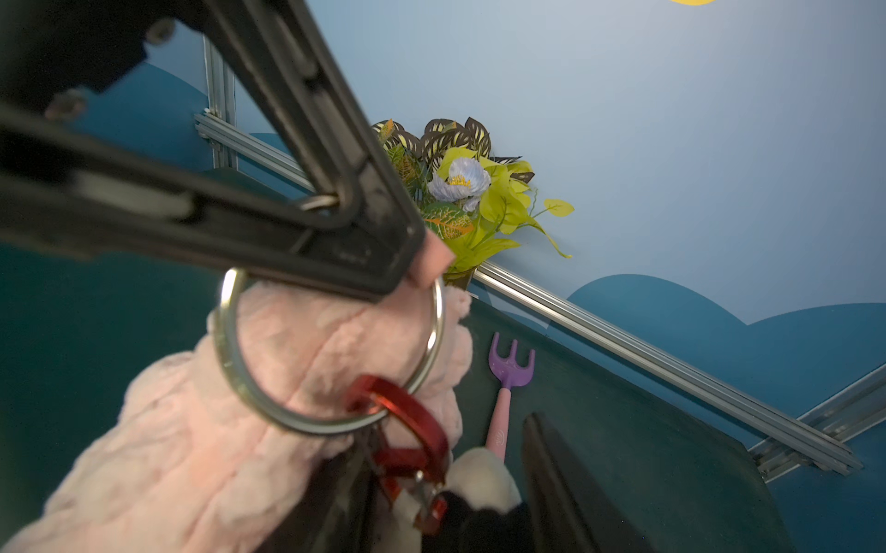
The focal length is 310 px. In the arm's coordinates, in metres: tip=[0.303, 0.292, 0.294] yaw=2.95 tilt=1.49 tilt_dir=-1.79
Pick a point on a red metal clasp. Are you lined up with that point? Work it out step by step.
Red metal clasp: at (410, 471)
Spot straight below the gripper: (445, 436)
Offset right in the picture ≈ -0.012 m
Offset up in the picture ≈ -0.016 m
Picture right, in the arm's axes = (cos(yaw), sin(yaw)) = (cos(2.95), sin(2.95)) = (-0.982, 0.190)
Picture up, in the arm's axes = (-sin(yaw), cos(yaw)) = (-0.190, -0.982)
Move = offset right * picture right + offset up * picture up = -0.012 * (-0.982, 0.190) + (-0.016) * (-0.190, -0.982) = (0.015, 0.013) m
Target = tip + move = (0.303, 0.292) + (0.015, 0.013) = (0.318, 0.305) m
Distance to move = sqrt(0.015^2 + 0.013^2) = 0.01985 m
Lined up (within 0.02 m)? 0.01985 < 0.02, so yes
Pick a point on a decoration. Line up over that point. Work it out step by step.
Decoration: at (475, 198)
Spot straight below the gripper: (445, 436)
Offset right in the picture ≈ 0.042 m
Offset up in the picture ≈ 0.279 m
Picture right, in the arm's axes = (cos(yaw), sin(yaw)) = (cos(2.95), sin(2.95)) = (-0.982, 0.190)
Picture up, in the arm's axes = (-sin(yaw), cos(yaw)) = (-0.190, -0.982)
Move = offset right * picture right + offset up * picture up = 0.042 * (-0.982, 0.190) + 0.279 * (-0.190, -0.982) = (-0.094, -0.266) m
Target = tip + move = (0.303, 0.292) + (-0.094, -0.266) = (0.209, 0.026) m
Distance to move = sqrt((-0.094)^2 + (-0.266)^2) = 0.282 m
Lined up before the move (within 0.02 m)? 0.282 >= 0.02, so no
